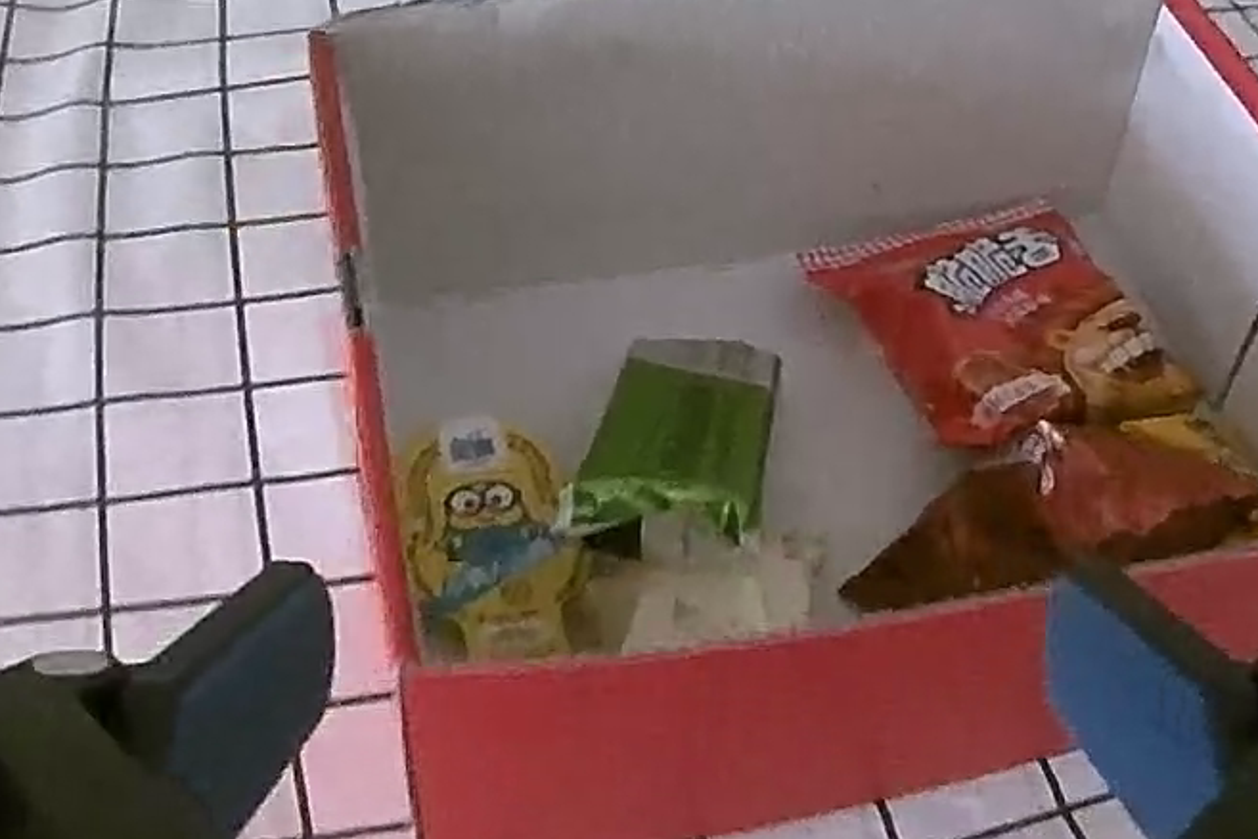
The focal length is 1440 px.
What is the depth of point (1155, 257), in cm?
48.5
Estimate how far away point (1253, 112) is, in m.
0.415
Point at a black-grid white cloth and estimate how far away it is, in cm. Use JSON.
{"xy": [134, 152], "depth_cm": 50.2}
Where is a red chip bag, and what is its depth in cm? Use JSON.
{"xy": [987, 317], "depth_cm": 43.3}
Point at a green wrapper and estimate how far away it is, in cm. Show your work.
Position in the image: (676, 441)
Opposite edges: (594, 437), (766, 441)
Apparent size = sqrt((766 - 594)^2 + (441 - 437)^2) = 172 px
Actual size: about 4.5 cm
Distance = focal length * actual size / apparent size = 1440 * 4.5 / 172 = 37.7 cm
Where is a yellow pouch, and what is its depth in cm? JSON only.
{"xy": [477, 531], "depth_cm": 38.5}
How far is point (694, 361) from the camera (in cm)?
41.5
